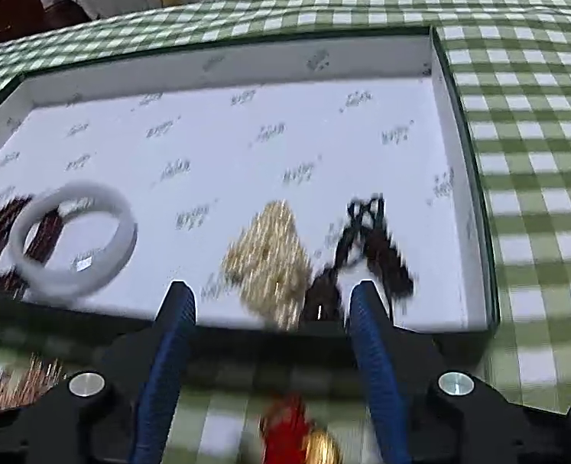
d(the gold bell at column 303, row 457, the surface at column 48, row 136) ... 29.1 centimeters
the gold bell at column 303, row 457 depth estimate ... 14.4 centimeters
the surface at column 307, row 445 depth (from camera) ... 14.7 centimeters
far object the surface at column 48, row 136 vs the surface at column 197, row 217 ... the surface at column 48, row 136
